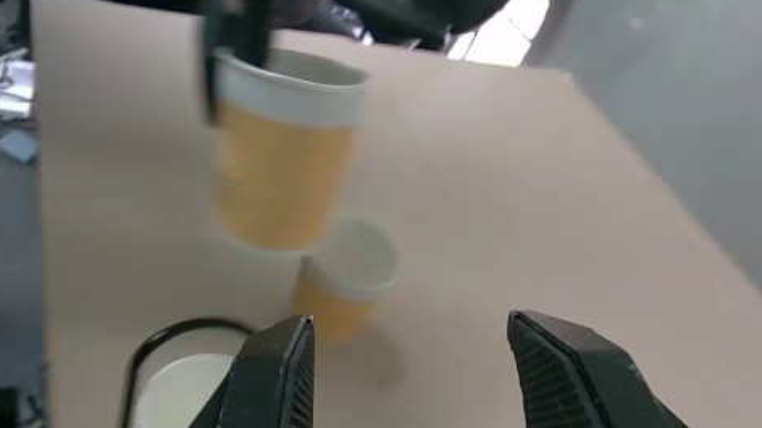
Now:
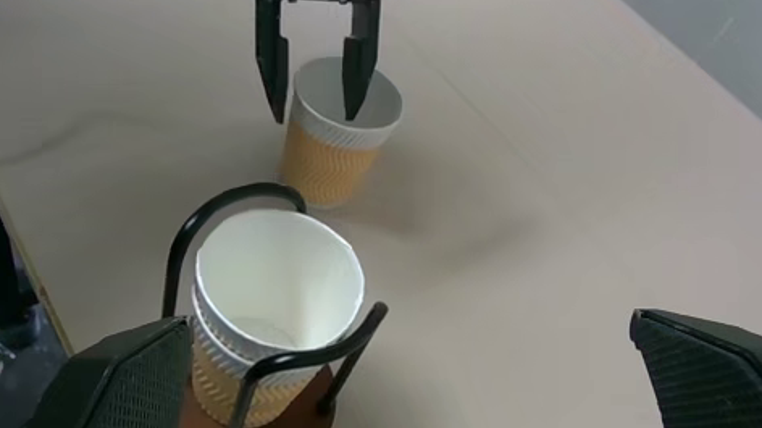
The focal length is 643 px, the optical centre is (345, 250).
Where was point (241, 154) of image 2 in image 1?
[258, 283]
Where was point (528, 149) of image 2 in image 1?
hidden
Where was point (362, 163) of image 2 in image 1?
[354, 315]
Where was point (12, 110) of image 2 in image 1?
[78, 207]
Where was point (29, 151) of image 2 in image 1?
[79, 244]
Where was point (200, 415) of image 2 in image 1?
out of view
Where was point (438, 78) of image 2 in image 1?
[469, 248]
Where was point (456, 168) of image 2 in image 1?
[460, 336]
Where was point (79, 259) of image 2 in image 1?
[85, 345]
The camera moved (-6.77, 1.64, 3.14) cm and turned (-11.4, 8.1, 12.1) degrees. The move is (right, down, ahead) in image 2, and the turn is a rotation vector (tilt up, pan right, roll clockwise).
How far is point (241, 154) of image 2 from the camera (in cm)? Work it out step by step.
Match in image 1: (258, 283)
Lens distortion: small
Corrected for the turn = (258, 283) rotated by (11.4, -8.1, -12.1) degrees = (158, 182)
Shift in x = 158 − 241 = -83 px
Pixels from centre = 158 − 345 = -187 px
Depth = (focal length × move right − pixels from centre × move ahead) ÷ shift = (643 × (-6.77) − (-187) × 3.14) ÷ (-83) = (-4353.11 − (-587.18)) ÷ (-83) = -3765.93 ÷ (-83) = 45.4 cm
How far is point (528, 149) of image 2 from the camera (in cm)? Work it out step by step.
Match in image 1: hidden, so can't triangulate
Estimated depth ≈ 56.2 cm
